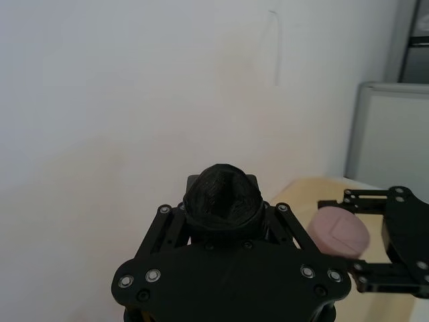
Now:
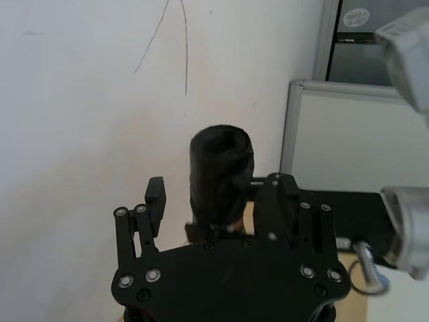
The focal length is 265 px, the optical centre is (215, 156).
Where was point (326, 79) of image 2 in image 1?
[398, 83]
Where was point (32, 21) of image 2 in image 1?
[206, 39]
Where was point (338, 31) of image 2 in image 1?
[413, 35]
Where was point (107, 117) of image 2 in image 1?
[230, 98]
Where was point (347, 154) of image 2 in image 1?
[418, 153]
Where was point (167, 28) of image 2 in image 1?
[268, 40]
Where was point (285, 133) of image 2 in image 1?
[353, 132]
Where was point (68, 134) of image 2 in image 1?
[211, 105]
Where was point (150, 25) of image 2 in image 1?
[258, 39]
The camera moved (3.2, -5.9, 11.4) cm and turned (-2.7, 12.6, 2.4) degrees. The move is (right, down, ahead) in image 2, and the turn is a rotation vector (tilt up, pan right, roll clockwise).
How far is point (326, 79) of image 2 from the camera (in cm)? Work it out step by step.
In image 1: (398, 83)
Lens distortion: small
Corrected for the turn = (398, 83) rotated by (2.7, -12.6, -2.4) degrees = (321, 73)
Disparity in y = 73 - 79 = -6 px, too small to triangulate
Estimated depth ≈ 97.7 cm
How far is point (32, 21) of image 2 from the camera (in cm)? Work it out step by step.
In image 1: (206, 39)
Lens distortion: small
Corrected for the turn = (206, 39) rotated by (2.7, -12.6, -2.4) degrees = (140, 21)
Disparity in x = 140 - 32 = 108 px
Pixels from centre = 140 - 215 = -75 px
Depth = (focal length * move right - pixels from centre * move ahead) / disparity = (265 * 3.2 - (-75) * 11.4) / 108 = (848 - (-855)) / 108 = 1703 / 108 = 15.8 cm
